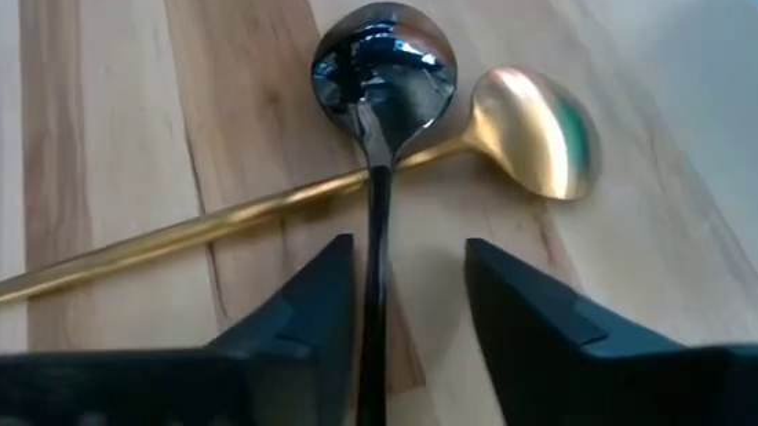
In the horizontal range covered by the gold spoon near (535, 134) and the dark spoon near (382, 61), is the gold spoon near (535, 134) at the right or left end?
right
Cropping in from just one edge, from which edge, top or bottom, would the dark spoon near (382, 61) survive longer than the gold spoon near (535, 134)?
bottom
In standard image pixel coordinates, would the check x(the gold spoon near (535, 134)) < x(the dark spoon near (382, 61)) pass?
no
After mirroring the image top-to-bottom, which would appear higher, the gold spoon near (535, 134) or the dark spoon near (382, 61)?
the gold spoon
